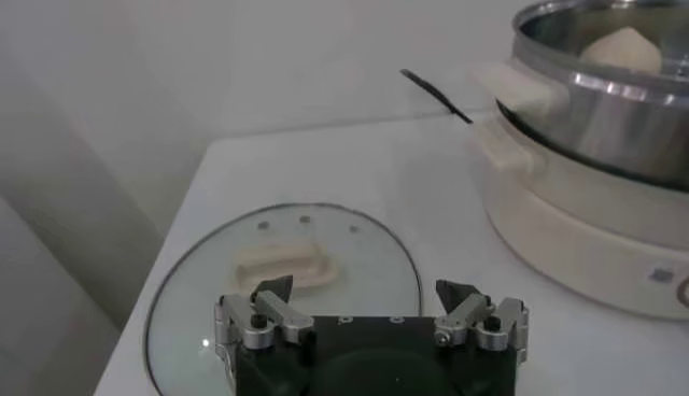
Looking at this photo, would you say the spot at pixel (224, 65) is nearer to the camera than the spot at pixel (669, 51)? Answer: No.
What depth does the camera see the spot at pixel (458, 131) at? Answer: Roughly 62.5 cm.
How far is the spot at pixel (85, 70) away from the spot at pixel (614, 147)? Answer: ~68.9 cm
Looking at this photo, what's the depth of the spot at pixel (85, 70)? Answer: That's 54.8 cm.
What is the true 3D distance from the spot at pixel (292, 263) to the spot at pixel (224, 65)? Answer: That's roughly 38.2 cm.
